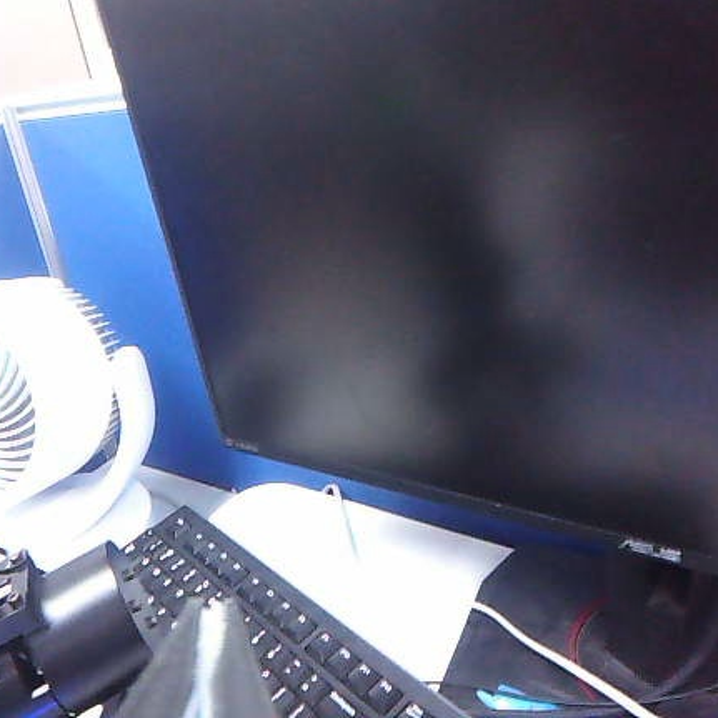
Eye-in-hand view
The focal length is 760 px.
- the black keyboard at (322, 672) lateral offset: right 3 cm
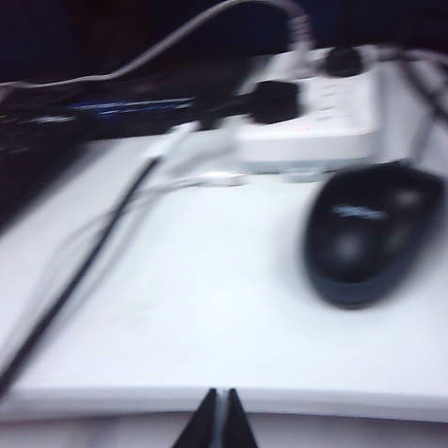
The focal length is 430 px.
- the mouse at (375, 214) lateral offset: right 6 cm
